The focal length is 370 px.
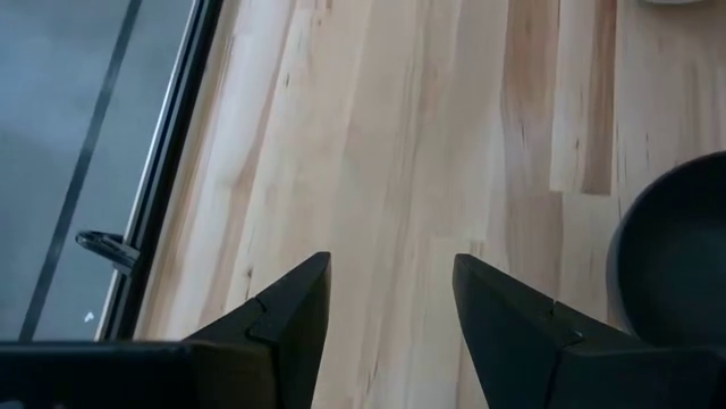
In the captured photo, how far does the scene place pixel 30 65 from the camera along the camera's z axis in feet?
6.40

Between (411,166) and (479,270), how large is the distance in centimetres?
23.4

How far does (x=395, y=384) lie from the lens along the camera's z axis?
0.28m

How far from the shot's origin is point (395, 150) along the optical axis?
0.33 m

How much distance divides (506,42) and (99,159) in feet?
6.34

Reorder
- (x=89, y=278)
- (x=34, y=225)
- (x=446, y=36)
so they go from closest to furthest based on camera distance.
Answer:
1. (x=446, y=36)
2. (x=89, y=278)
3. (x=34, y=225)

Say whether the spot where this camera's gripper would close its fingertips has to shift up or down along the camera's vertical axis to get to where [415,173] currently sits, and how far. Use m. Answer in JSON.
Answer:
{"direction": "up", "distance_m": 0.049}

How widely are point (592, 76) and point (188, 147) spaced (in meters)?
0.39

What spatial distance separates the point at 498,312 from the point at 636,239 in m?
0.20

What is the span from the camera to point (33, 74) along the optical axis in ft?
6.33

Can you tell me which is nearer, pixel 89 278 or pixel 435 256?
pixel 435 256

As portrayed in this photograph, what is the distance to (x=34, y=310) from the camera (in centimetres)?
158.8

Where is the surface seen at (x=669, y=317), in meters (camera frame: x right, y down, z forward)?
(0.195, 0.070, 0.233)

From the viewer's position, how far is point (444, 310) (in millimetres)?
287

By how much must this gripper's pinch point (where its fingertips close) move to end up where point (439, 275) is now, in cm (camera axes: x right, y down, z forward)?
(4.9, 3.5, 18.5)

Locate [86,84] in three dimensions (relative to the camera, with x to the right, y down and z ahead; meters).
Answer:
(-1.394, -0.617, 1.818)

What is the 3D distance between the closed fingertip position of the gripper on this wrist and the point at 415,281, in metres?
0.20

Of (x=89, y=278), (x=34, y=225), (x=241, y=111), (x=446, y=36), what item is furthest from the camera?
(x=34, y=225)

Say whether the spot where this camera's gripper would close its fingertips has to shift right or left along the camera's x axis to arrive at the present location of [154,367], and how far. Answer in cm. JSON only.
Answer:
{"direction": "left", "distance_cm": 3.0}

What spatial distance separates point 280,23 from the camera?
39.2 cm

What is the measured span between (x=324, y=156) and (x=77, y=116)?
2.03m

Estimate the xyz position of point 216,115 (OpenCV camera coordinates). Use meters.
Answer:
(-0.157, -0.098, 0.386)

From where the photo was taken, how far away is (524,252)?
0.28 metres

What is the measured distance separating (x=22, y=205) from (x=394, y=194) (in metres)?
2.20

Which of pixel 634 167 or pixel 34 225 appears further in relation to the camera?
pixel 34 225

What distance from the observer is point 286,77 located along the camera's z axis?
374 mm

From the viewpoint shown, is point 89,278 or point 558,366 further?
point 89,278
